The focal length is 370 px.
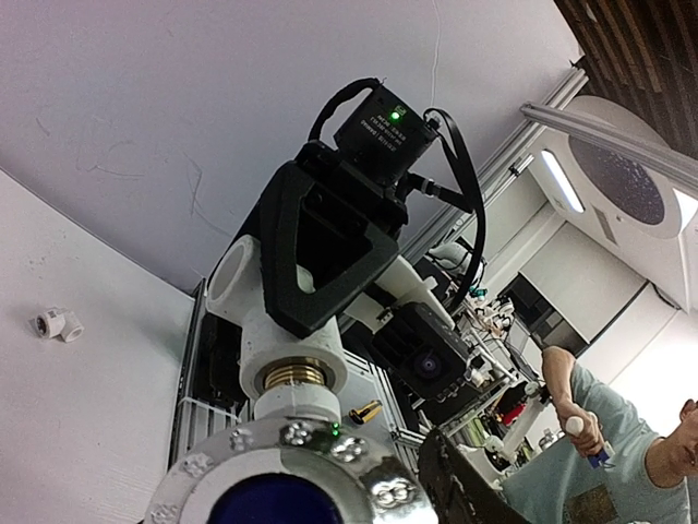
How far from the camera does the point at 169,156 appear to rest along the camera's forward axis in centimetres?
59.7

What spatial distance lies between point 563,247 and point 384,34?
5.28 m

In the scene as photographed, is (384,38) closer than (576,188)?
Yes

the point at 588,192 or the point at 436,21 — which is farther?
the point at 588,192

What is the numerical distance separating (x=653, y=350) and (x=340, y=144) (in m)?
5.02

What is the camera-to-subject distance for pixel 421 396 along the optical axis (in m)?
0.20

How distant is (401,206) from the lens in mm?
188

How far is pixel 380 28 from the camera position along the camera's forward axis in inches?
21.73

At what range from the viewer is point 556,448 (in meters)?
0.80

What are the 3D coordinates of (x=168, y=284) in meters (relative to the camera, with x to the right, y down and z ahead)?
(-0.349, 0.059, 0.702)

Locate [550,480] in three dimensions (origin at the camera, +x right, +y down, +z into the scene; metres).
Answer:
(0.555, 0.594, 0.745)

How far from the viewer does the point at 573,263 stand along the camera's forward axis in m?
4.55

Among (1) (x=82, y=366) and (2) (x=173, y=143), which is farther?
(2) (x=173, y=143)

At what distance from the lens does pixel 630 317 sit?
3653mm

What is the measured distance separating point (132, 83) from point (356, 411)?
78.1cm

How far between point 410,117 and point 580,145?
10.773 feet

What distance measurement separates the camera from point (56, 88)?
0.48m
